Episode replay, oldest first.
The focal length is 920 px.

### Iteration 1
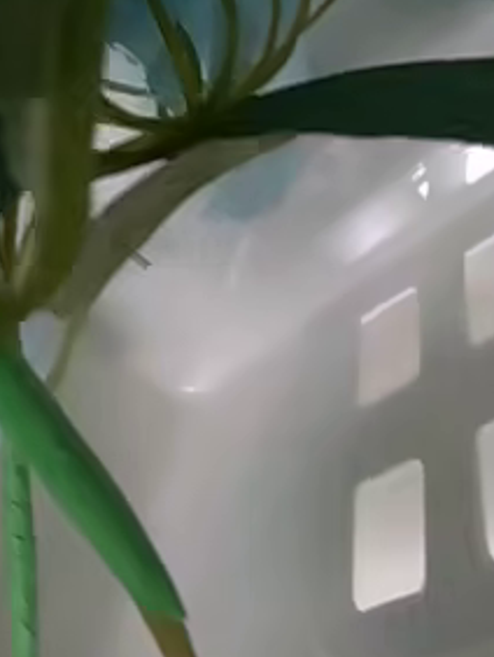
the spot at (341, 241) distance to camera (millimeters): 186
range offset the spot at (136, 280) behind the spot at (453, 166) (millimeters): 32
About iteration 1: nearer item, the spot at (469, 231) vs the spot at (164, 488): spot at (469, 231)

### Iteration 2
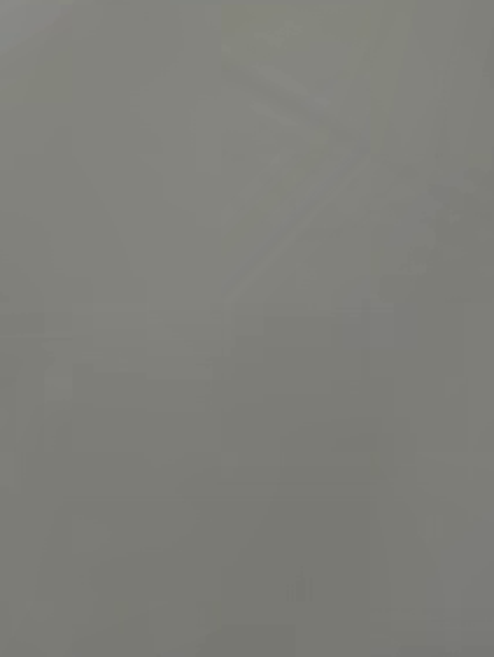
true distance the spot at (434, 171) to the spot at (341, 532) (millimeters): 107
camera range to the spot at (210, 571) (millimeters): 224

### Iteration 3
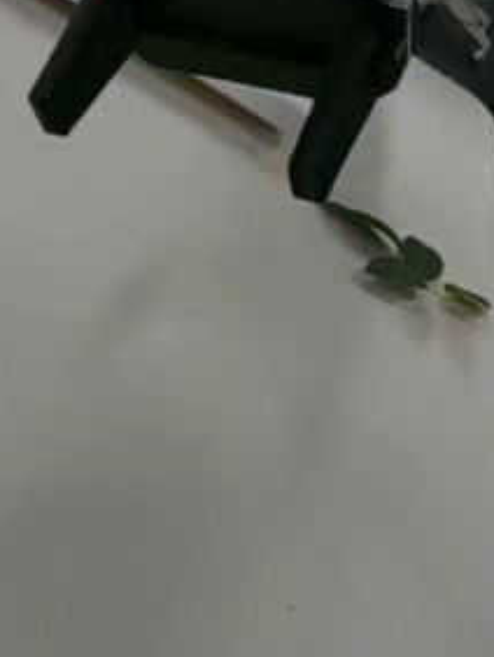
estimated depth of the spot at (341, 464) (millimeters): 498
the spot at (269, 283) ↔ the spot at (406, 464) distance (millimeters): 140
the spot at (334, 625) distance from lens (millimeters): 418
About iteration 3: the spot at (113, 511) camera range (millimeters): 393
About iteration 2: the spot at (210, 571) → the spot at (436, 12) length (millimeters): 184
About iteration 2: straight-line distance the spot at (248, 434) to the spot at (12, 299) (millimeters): 78
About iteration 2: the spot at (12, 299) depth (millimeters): 257
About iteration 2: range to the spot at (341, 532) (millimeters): 226
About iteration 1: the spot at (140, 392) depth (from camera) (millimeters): 218
